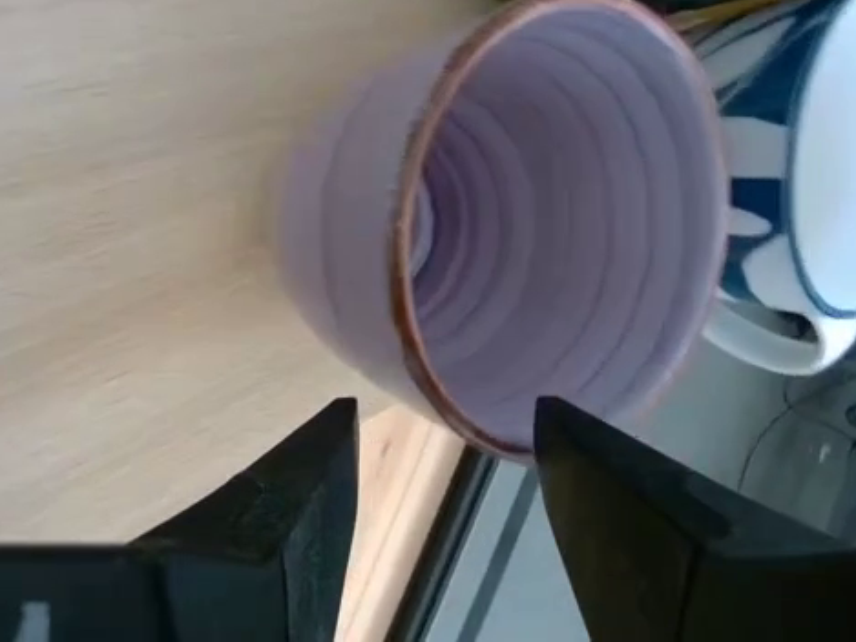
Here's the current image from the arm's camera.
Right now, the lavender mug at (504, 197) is 3.1 inches from the gripper tips.
